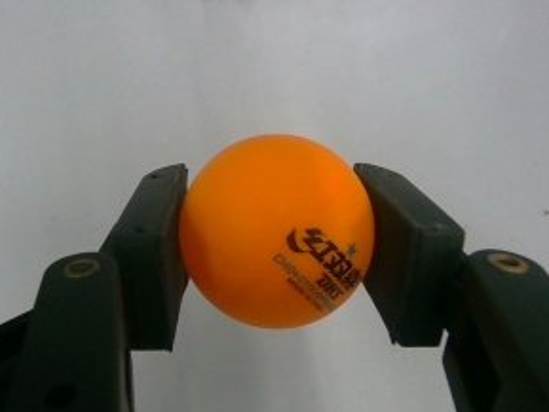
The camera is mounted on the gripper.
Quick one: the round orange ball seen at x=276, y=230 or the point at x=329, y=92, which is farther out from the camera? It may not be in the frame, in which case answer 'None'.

The point at x=329, y=92

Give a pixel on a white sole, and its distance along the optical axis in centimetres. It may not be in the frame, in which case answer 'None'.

None

